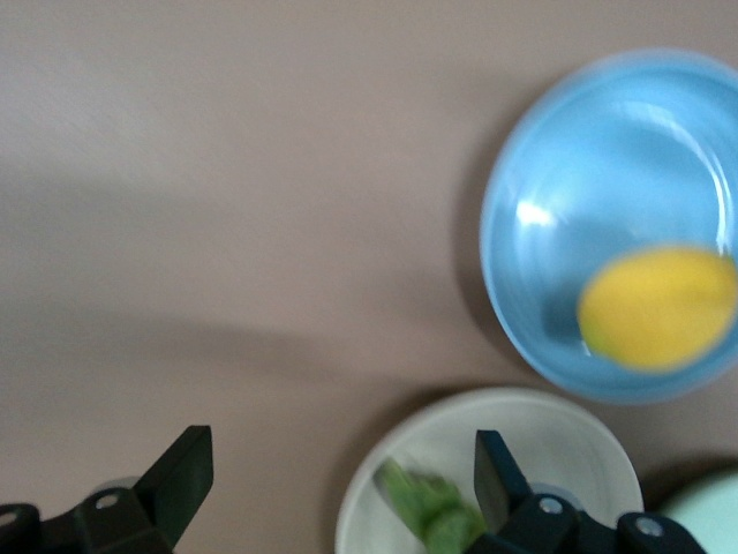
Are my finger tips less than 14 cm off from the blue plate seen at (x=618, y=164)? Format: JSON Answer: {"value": false}
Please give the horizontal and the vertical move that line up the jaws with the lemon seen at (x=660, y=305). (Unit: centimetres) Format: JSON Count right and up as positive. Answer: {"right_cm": 15.3, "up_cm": 4.6}
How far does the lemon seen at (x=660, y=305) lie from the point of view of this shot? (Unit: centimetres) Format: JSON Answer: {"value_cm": 22.0}
